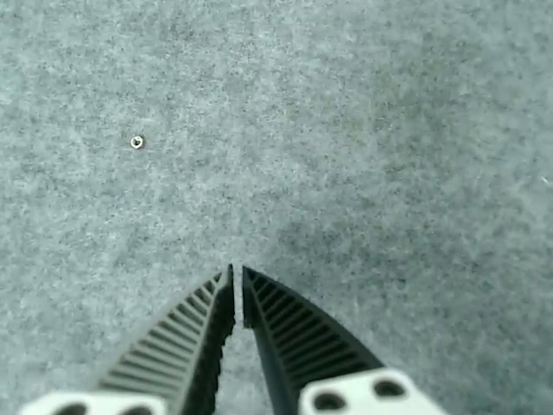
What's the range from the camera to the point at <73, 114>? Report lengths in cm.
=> 17.8 centimeters
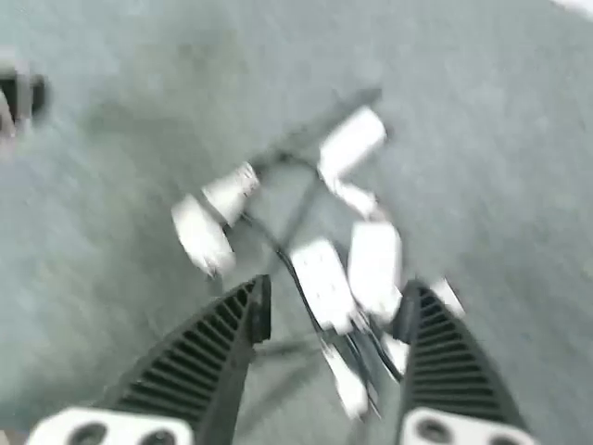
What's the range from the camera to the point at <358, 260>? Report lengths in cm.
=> 29.3 centimeters
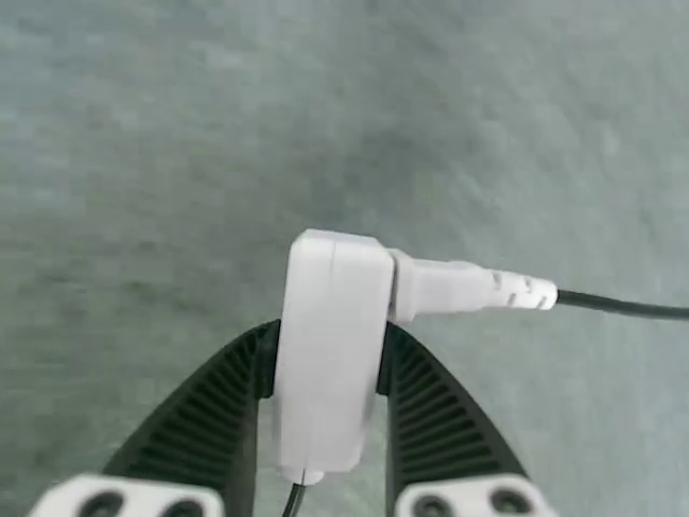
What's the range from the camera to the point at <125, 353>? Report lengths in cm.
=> 20.2 centimeters
